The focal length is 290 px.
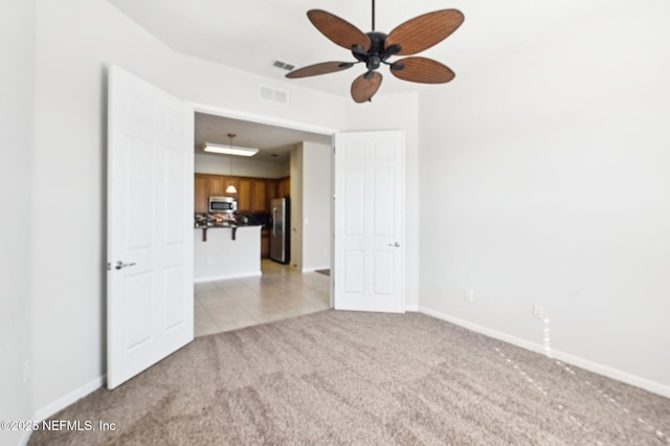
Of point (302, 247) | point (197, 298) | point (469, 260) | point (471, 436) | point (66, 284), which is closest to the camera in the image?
point (471, 436)

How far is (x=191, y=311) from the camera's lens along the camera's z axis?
2.92 m

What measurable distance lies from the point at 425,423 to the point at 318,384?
0.78 metres

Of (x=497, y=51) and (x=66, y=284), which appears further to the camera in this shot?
(x=497, y=51)

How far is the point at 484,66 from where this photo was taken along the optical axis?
312cm

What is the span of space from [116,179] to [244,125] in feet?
10.9

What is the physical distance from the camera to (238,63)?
10.3ft

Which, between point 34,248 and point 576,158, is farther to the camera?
point 576,158

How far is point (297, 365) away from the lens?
8.06 feet

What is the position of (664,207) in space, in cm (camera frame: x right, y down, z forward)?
(230, -11, 206)

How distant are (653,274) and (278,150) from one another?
674cm

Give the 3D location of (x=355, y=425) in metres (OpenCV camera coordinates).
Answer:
(0.12, 1.20, 1.75)

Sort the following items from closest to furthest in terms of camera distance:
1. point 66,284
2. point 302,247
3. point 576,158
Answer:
point 66,284 → point 576,158 → point 302,247

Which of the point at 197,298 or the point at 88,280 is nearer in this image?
the point at 88,280

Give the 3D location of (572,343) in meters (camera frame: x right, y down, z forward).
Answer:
(2.02, 1.03, 2.51)

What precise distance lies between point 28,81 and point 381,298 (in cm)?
369

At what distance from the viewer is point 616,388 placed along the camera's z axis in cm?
214

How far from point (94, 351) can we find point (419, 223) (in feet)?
11.3

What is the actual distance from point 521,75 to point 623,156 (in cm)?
114

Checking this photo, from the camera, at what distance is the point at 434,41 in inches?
65.9

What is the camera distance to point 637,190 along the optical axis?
2170 millimetres

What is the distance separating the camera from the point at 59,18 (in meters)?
1.91

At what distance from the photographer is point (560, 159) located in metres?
2.56
